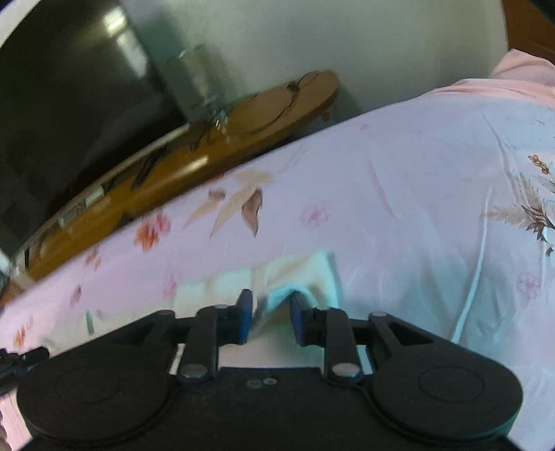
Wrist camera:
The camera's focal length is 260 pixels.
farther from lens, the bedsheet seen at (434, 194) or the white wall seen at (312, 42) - the white wall
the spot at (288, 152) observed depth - 33 cm
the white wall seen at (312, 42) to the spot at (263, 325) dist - 98 cm
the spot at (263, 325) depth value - 17 cm
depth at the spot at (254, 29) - 70 cm
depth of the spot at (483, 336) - 12 cm
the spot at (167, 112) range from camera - 63 cm
